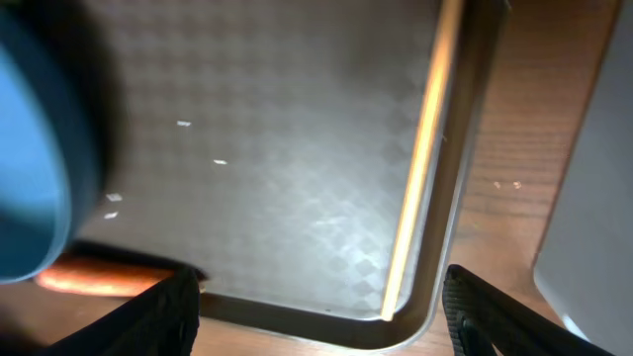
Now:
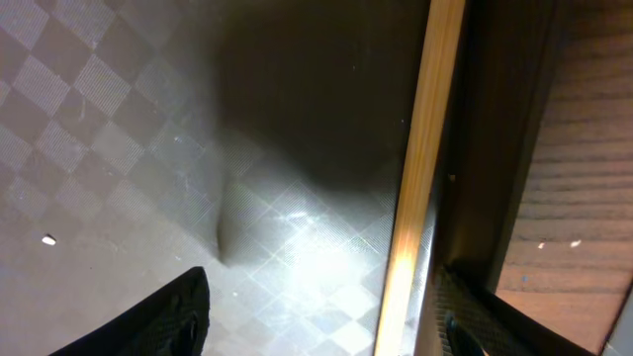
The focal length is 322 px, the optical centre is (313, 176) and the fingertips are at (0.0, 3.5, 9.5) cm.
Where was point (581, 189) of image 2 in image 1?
[519, 150]
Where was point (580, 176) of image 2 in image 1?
[518, 143]
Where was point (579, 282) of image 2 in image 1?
[520, 209]
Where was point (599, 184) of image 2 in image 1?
[531, 148]
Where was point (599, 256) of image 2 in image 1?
[532, 193]
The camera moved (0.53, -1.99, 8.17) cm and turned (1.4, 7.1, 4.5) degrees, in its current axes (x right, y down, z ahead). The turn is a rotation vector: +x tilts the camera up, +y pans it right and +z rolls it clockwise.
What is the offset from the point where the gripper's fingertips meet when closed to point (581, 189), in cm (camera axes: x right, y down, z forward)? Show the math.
Match in image 1: (519, 150)
Lens distortion: small
Corrected for the turn = (519, 150) rotated by (-1.4, -7.1, -4.5) degrees = (464, 146)
Shift in x = 464 - 581 = -117 px
Pixels from centre = 464 - 313 = 151 px
Depth = (focal length * move right - pixels from centre * move ahead) / shift = (322 * 0.53 - 151 * 8.17) / (-117) = (170.66 - 1233.67) / (-117) = -1063.01 / (-117) = 9.1 cm
Right of the camera = (x - centre x) * depth / focal length = (581 - 313) * 9.1 / 322 = 7.6 cm
Down from the camera = (y - centre y) * depth / focal length = (189 - 176) * 9.1 / 322 = 0.4 cm
From the fingertips = (right, down, depth) - fingertips = (7.6, 0.4, 9.1) - (0.0, 3.5, 9.5) = (7.6, -3.1, -0.4) cm
Between the fingers? no
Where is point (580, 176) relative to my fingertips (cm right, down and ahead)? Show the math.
Match in image 1: (518, 143)
Lens distortion: small
Corrected for the turn = (518, 143) rotated by (-1.4, -7.1, -4.5) degrees = (463, 139)
Shift in x = 463 - 580 = -117 px
Pixels from centre = 463 - 313 = 150 px
Depth = (focal length * move right - pixels from centre * move ahead) / shift = (322 * 0.53 - 150 * 8.17) / (-117) = (170.66 - 1225.5) / (-117) = -1054.84 / (-117) = 9.0 cm
Right of the camera = (x - centre x) * depth / focal length = (580 - 313) * 9.0 / 322 = 7.5 cm
Down from the camera = (y - centre y) * depth / focal length = (176 - 176) * 9.0 / 322 = 0.0 cm
From the fingertips = (right, down, depth) - fingertips = (7.5, 0.0, 9.0) - (0.0, 3.5, 9.5) = (7.5, -3.5, -0.5) cm
Between the fingers? no
